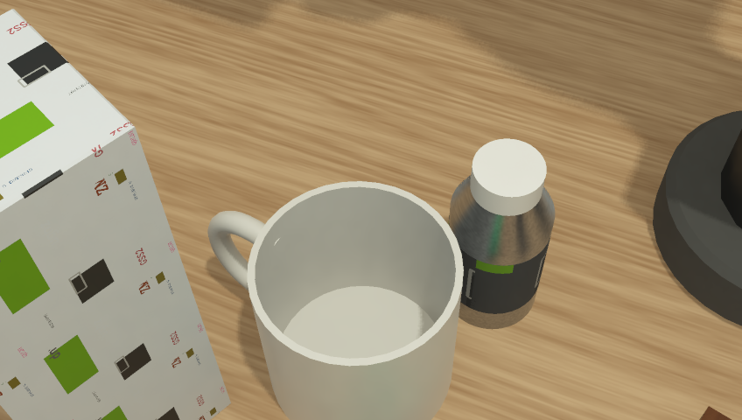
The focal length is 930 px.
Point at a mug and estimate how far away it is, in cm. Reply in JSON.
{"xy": [351, 300], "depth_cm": 44.8}
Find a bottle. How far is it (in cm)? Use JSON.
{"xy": [501, 232], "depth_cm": 38.3}
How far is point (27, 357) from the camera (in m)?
0.296
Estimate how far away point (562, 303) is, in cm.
44.9
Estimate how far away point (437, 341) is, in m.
0.355
